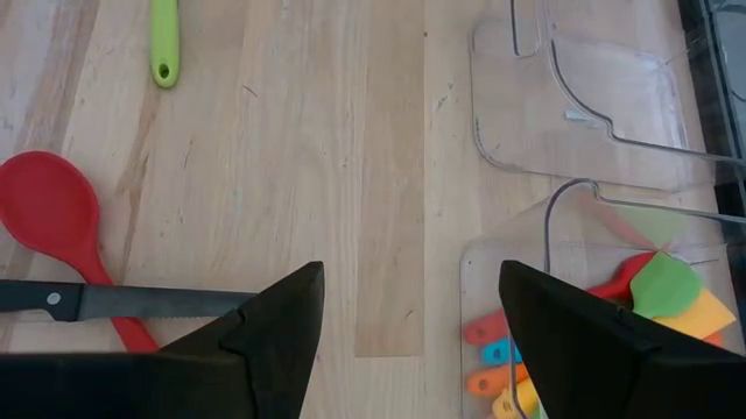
For the longer black-handled knife near <74, 302> to reach the red spoon near <48, 196>, which vertical direction in the image does it need to move? up
Identify the direction, left or right, in which the red spoon near <48, 196> must move to be horizontally centred in the picture. right
Compared with the longer black-handled knife near <74, 302>, is the gripper farther left? (Y/N) N
